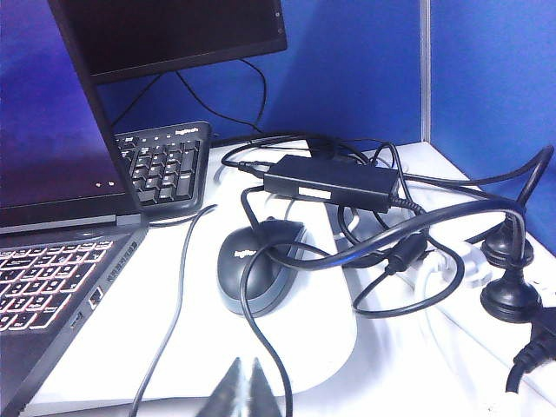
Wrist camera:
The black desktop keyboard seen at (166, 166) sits 0.46 meters from the camera.
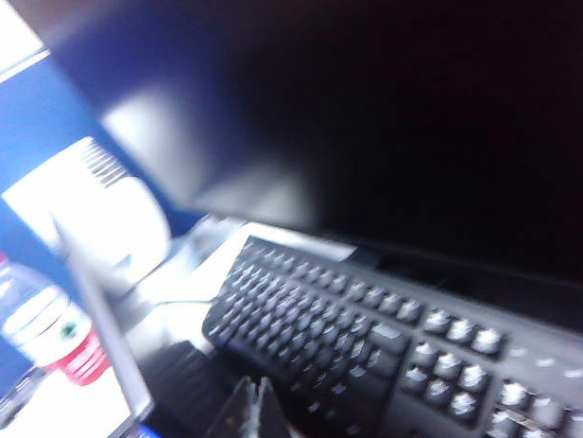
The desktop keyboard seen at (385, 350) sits 0.34 meters from the camera.
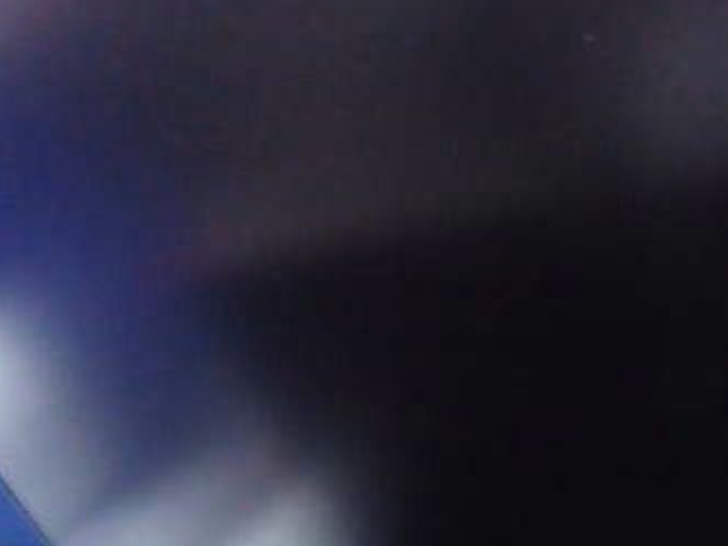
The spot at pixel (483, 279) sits 0.27 meters from the camera.
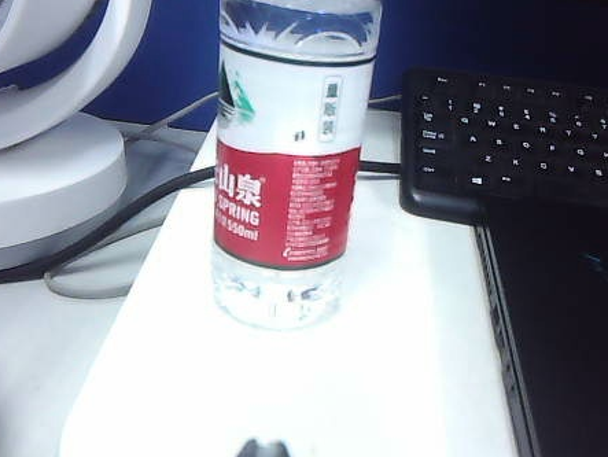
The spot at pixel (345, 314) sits 0.29 meters from the camera.
